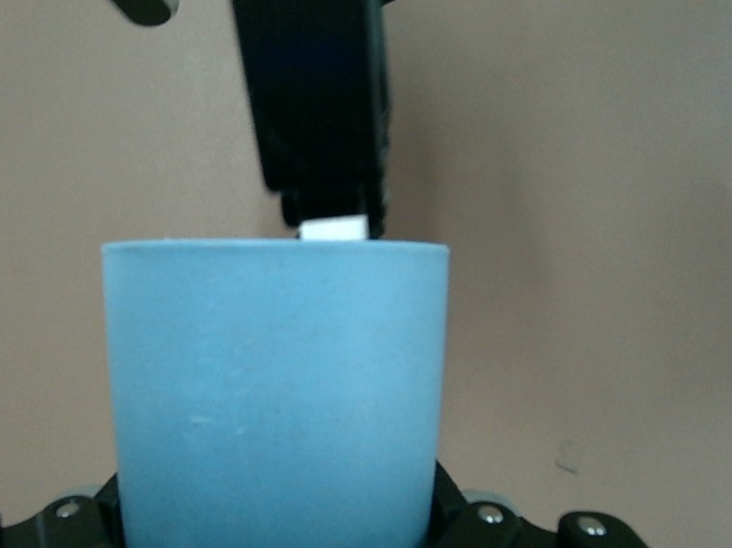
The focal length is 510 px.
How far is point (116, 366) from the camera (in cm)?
9.8
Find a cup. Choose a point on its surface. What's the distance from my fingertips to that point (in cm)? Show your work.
Where the fingertips would meet: at (287, 470), depth ≈ 16.4 cm
Cup: at (276, 365), depth ≈ 8.7 cm
Forward = object depth - fingertip depth = 8.7 - 16.4 = -7.7 cm
Right of the fingertips ≈ 0.3 cm
Down from the fingertips ≈ -4.8 cm
Distance = √(forward² + right² + down²) = √((-7.7)² + 0.3² + (-4.8)²) = 9.1 cm
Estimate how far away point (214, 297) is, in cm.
8.3
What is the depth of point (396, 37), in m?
0.449
